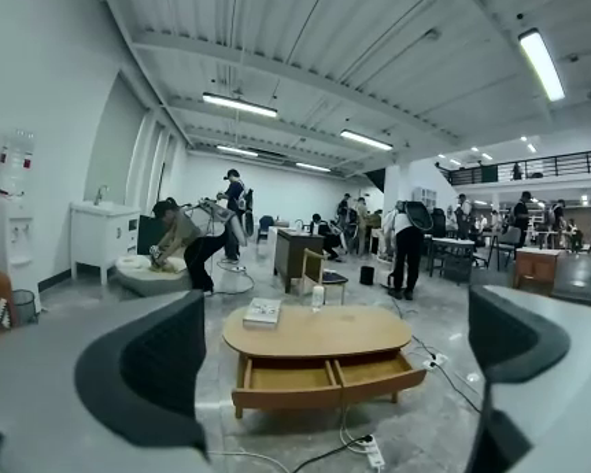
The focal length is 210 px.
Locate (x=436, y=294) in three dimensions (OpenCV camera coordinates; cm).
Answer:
(196.2, 92.3, 256.3)

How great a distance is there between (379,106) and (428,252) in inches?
129.10

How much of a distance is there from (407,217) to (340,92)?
182.6cm

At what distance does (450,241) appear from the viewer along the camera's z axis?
2989mm

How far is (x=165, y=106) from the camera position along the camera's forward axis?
10.357ft

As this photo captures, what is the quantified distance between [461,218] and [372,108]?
290.6cm

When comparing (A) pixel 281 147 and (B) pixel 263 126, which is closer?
(B) pixel 263 126

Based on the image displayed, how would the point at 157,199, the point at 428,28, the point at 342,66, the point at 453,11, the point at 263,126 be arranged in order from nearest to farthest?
the point at 453,11
the point at 428,28
the point at 342,66
the point at 263,126
the point at 157,199

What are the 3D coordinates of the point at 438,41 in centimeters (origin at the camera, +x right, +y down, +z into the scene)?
(125.1, -178.0, 107.1)

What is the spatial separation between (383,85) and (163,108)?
13.323ft

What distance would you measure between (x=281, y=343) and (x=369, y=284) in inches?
97.31

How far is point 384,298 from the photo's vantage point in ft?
8.327

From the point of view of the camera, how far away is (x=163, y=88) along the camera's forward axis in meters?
2.776

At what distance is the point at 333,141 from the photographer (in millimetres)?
4097

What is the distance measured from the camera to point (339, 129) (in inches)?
145.23

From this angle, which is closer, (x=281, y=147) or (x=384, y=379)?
(x=384, y=379)

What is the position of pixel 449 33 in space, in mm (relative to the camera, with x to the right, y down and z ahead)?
(1278, -1757, 928)

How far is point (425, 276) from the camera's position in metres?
3.515

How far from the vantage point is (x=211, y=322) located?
70.12 inches

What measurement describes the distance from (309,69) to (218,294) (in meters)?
2.855

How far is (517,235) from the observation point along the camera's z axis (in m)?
2.244

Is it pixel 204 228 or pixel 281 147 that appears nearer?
pixel 204 228

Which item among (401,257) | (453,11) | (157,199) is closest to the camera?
(453,11)
